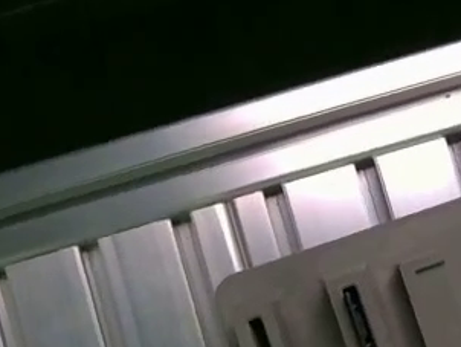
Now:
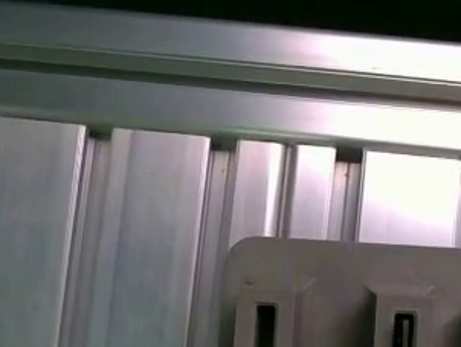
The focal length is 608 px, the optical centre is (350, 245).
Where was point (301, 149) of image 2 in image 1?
[237, 200]
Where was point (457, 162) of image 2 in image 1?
[350, 166]
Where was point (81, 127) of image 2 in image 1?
[74, 248]
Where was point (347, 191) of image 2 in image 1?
[282, 216]
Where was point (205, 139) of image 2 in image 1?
[166, 221]
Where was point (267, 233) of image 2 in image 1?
[237, 269]
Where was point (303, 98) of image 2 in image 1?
[220, 164]
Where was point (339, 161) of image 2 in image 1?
[268, 197]
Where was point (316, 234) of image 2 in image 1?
[272, 256]
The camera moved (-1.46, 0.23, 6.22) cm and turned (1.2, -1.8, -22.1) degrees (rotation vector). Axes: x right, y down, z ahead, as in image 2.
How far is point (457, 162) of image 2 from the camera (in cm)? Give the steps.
Same point in image 1: (350, 166)
Lens distortion: small
Corrected for the turn = (350, 166) rotated by (-1.2, 1.8, 22.1) degrees = (396, 188)
Disparity in x = 396 − 457 = -61 px
Pixels from centre = 396 − 350 = 46 px
Depth = (focal length × move right − pixels from centre × move ahead) / disparity = (608 × (-1.46) − 46 × 6.22) / (-61) = (-887.68 − 286.12) / (-61) = -1173.8 / (-61) = 19.2 cm
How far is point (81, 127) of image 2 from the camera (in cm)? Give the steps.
Same point in image 1: (74, 248)
Lens distortion: small
Corrected for the turn = (74, 248) rotated by (-1.2, 1.8, 22.1) degrees = (113, 161)
Disparity in y = 161 − 127 = 34 px
Pixels from centre = 161 − 245 = -84 px
Depth = (focal length × move down − pixels from centre × move ahead) / disparity = (608 × 0.23 − (-84) × 6.22) / 34 = (139.84 − (-522.48)) / 34 = 662.32 / 34 = 19.5 cm
